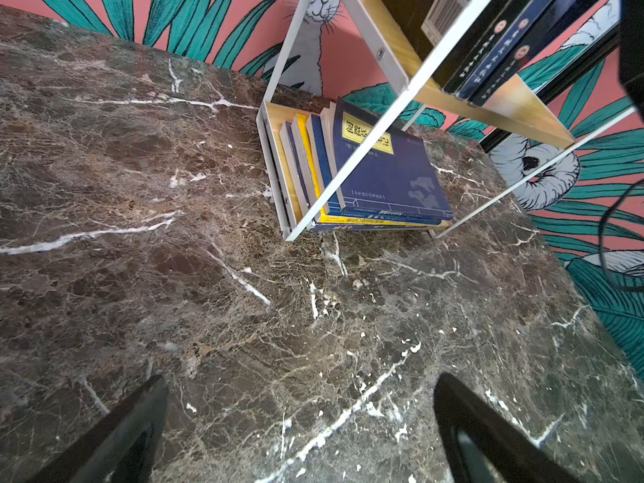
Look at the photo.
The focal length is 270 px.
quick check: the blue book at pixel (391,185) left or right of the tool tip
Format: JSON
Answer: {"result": "right"}
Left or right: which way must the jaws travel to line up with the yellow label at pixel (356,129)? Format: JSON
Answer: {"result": "right"}
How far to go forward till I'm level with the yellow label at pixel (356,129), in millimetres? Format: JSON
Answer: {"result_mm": 296}
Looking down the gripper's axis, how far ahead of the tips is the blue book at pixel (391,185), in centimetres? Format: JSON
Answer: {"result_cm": 26.8}
